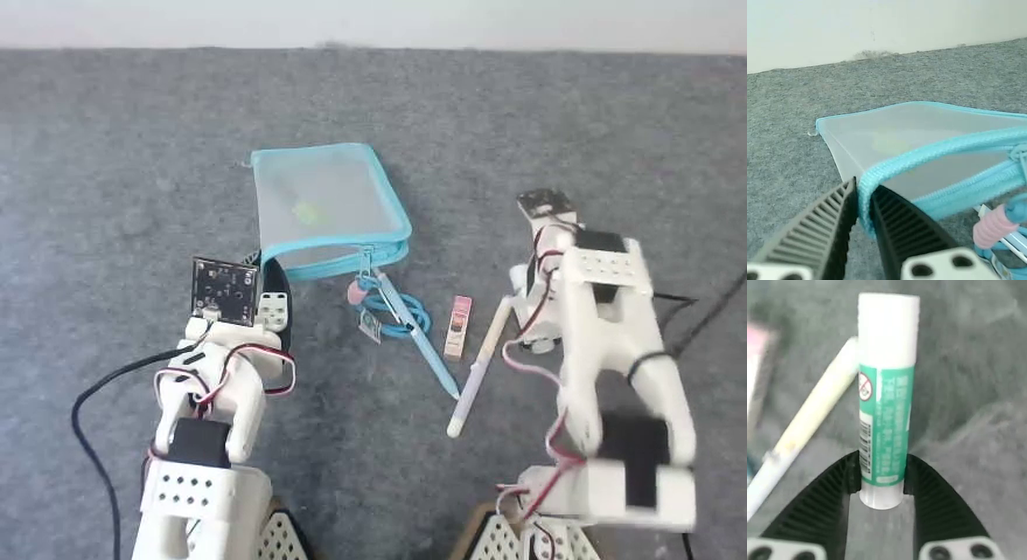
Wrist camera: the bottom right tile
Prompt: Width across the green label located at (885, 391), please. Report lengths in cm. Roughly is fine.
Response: That'd be about 2 centimeters.

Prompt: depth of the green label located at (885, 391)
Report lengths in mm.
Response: It's about 95 millimeters away.

